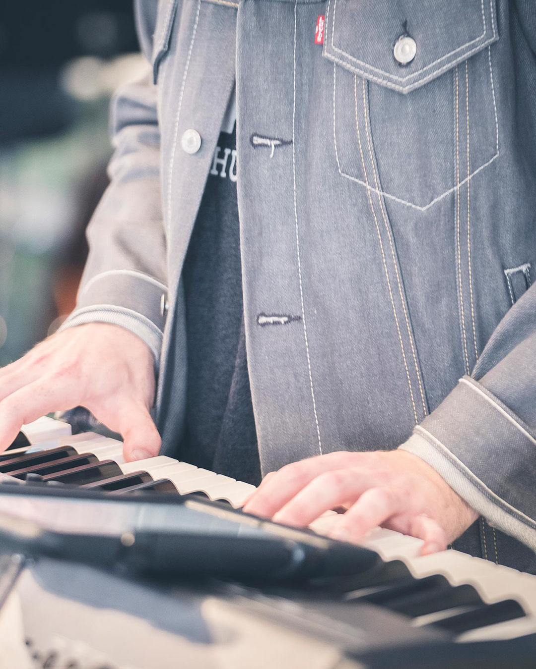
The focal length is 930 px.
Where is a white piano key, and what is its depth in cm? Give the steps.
Pixel: (57, 443)
Edge pixels: (2, 453), (105, 437)
Size in the image = √((105 − 2)² + (453 − 437)²) = 104 px
Real size ≈ 8.7 cm
Distance from the camera = focal length × real size ÷ size in the image = 930 × 8.7 ÷ 104 = 77.8 cm
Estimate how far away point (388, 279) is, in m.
0.782
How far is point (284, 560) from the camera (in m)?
0.493
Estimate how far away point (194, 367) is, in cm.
91.9
